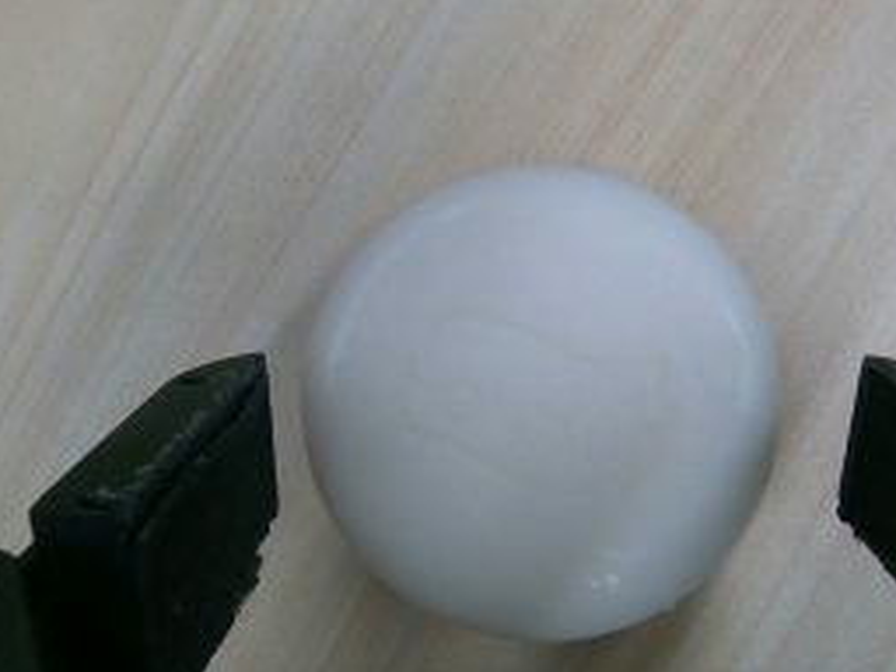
To pick up the white soap bar, how wide is it across?
[A] 61 millimeters
[B] 119 millimeters
[C] 31 millimeters
-> A
distance camera the white soap bar
[A] 96 millimeters
[B] 63 millimeters
[C] 27 millimeters
[D] 42 millimeters
-> A
